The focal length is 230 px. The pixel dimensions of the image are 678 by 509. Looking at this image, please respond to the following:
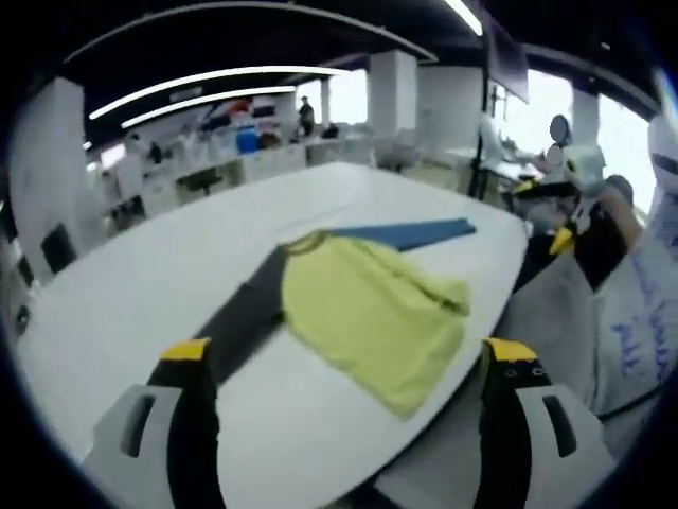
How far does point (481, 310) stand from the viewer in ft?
1.164

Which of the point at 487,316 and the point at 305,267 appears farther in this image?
the point at 305,267

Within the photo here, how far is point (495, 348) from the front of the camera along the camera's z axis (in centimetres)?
8.3

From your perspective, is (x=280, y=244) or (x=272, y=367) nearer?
(x=272, y=367)

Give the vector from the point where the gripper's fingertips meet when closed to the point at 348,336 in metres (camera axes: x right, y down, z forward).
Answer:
(0.004, 0.083, 0.201)

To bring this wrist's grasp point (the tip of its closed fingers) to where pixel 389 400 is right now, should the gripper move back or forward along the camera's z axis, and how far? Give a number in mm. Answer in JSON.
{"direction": "forward", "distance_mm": 111}

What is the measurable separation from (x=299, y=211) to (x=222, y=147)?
2.021 meters

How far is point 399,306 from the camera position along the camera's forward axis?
0.376 m

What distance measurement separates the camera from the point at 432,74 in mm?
3647

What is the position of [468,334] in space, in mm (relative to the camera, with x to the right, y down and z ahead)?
(201, 141, 315)

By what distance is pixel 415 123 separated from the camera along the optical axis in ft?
13.859

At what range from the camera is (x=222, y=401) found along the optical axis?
22.1 cm

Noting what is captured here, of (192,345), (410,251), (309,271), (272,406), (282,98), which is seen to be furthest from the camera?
(282,98)

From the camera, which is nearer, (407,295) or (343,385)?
(343,385)

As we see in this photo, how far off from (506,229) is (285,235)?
0.703 metres

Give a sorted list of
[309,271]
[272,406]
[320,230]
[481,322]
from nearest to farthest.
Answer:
[272,406], [481,322], [309,271], [320,230]

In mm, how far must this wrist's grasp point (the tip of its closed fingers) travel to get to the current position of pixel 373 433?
187

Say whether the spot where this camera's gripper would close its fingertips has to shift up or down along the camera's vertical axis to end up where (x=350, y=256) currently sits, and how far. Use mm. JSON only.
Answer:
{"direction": "up", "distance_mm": 35}

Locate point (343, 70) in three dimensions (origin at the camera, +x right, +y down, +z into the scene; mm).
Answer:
(-81, -4540, 4427)

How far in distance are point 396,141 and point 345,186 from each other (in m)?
3.009

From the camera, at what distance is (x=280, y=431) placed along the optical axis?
198 mm

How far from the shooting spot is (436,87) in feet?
12.328

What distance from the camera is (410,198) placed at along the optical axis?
0.821m

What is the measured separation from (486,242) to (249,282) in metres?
0.615

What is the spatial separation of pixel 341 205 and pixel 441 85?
16.253 ft

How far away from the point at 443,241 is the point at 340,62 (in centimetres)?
593.2

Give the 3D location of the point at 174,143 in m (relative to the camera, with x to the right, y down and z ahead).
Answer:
(-4.439, -2.701, 4.042)
